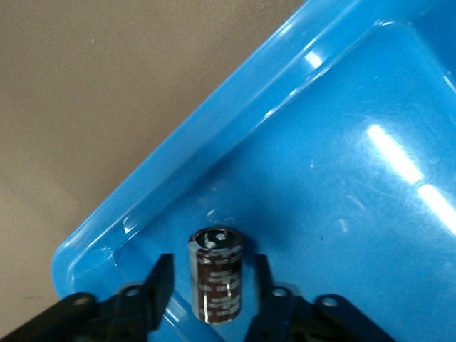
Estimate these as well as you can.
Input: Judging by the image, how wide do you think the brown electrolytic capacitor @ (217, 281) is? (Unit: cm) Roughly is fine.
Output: 3 centimetres
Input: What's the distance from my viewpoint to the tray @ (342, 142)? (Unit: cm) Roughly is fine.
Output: 13 centimetres
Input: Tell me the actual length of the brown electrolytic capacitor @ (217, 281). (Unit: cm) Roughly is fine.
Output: 5 centimetres
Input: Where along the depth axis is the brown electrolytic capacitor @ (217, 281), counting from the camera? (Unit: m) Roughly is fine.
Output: 0.15 metres
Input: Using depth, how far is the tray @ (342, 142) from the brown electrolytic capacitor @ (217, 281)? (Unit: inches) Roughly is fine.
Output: 4 inches
